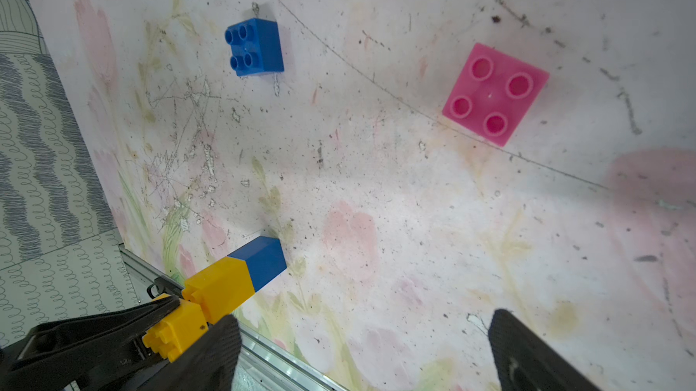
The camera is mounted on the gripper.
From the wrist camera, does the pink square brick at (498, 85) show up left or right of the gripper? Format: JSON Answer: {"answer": "right"}
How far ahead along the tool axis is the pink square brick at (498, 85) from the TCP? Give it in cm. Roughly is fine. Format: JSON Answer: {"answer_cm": 5}
